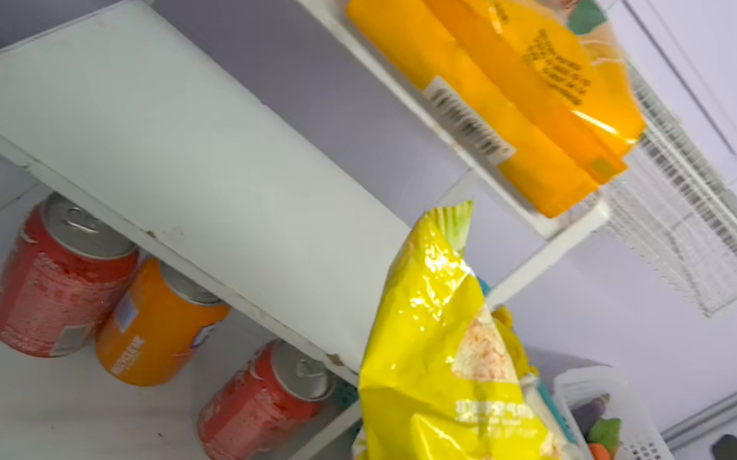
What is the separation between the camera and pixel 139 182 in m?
0.355

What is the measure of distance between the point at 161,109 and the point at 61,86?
5.7cm

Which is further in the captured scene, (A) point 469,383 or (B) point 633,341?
(B) point 633,341

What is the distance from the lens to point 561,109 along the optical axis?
0.218m

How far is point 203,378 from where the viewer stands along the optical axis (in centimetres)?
48.4

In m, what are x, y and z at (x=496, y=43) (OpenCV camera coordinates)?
(0.053, -0.069, 0.215)

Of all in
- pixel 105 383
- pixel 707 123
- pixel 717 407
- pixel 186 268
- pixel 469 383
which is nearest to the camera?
pixel 469 383

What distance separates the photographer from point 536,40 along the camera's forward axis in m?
0.224

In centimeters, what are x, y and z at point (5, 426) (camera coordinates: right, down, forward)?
(-23.2, 12.4, 38.3)

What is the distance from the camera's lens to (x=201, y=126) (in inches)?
16.63

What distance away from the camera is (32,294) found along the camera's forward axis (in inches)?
14.83

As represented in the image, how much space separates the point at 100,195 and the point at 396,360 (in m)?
0.267

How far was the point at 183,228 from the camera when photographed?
35.3 centimetres

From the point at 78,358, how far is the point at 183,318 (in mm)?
107

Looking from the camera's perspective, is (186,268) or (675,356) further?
(675,356)

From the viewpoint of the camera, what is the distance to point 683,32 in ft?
1.649

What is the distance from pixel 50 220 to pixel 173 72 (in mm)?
137

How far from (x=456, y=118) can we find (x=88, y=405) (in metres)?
0.343

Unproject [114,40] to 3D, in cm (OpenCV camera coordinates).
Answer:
(-16.7, -11.7, 42.2)

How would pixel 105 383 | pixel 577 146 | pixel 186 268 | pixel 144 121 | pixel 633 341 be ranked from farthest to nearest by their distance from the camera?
1. pixel 633 341
2. pixel 105 383
3. pixel 144 121
4. pixel 186 268
5. pixel 577 146

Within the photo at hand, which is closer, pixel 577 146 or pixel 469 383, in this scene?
pixel 469 383

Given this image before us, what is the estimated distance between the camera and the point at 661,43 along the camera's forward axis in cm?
50.9

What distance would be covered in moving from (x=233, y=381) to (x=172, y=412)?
72 millimetres
